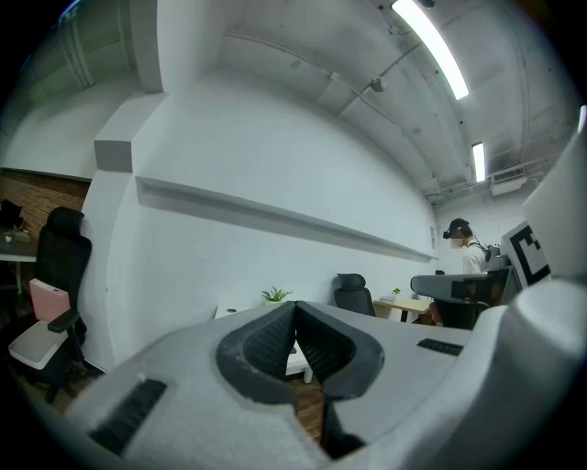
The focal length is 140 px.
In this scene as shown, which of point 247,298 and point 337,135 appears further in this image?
point 337,135

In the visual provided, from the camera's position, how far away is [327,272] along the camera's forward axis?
1.266 m

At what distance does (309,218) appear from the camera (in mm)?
1144

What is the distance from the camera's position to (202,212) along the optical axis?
2.929 ft

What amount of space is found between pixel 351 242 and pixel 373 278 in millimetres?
590

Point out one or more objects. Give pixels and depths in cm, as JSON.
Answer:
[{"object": "plant", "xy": [274, 296], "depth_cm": 93.1}]

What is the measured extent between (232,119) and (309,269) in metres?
1.480

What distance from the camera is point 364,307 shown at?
1114mm

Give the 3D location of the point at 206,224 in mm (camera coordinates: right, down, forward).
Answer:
(-622, -65, 897)

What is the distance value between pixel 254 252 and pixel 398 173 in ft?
9.716

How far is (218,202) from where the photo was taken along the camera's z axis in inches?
37.63

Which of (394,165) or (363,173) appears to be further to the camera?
(394,165)

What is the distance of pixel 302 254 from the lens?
3.873 feet

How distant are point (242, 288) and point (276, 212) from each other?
2.065ft

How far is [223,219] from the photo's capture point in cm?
95.2

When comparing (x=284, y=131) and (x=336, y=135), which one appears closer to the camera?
(x=284, y=131)

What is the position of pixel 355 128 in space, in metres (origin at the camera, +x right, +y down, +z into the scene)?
(0.991, -1.683, 1.807)

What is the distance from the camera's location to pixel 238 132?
0.942 meters
